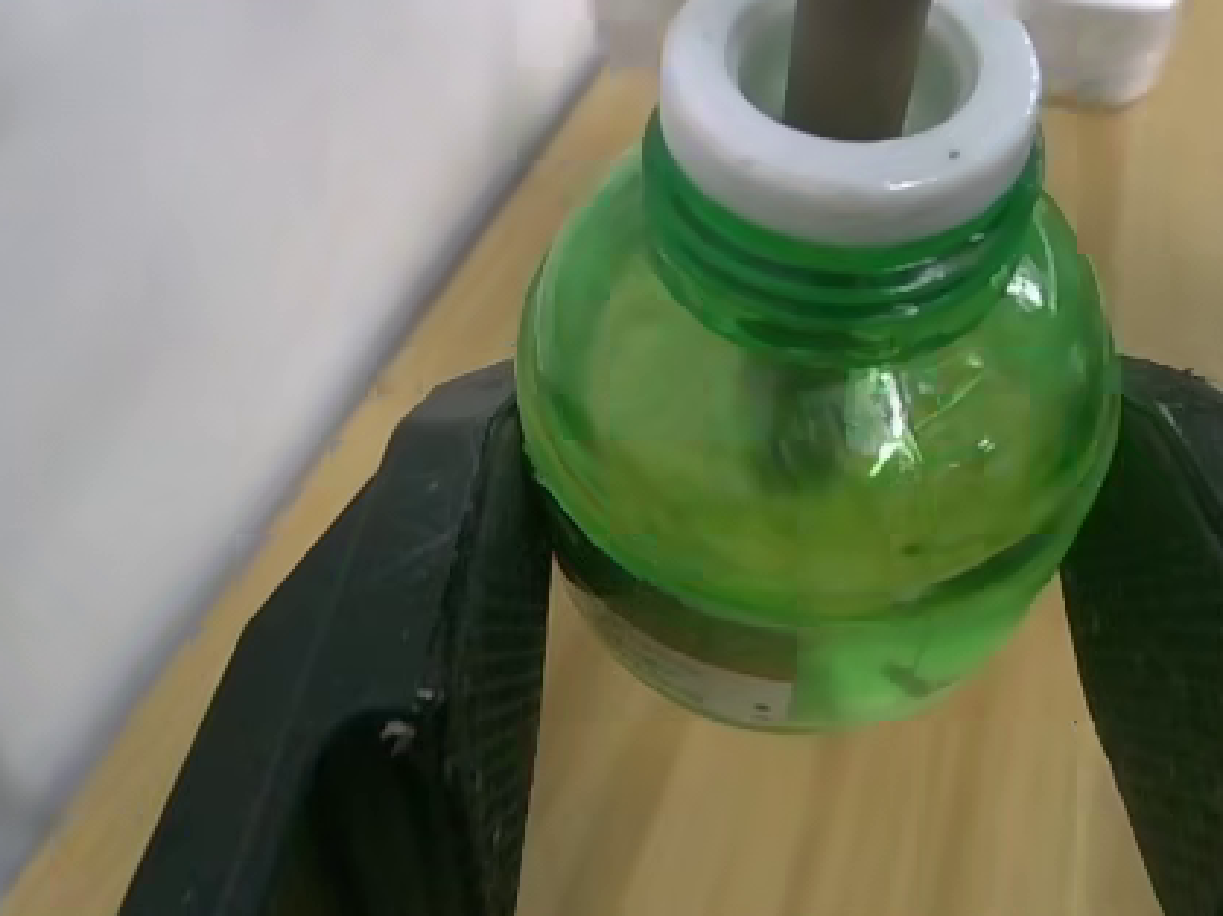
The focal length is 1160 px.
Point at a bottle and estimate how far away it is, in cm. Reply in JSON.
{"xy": [815, 366], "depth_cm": 6.6}
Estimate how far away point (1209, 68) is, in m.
0.41
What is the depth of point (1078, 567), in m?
0.09
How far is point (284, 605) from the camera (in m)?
0.06
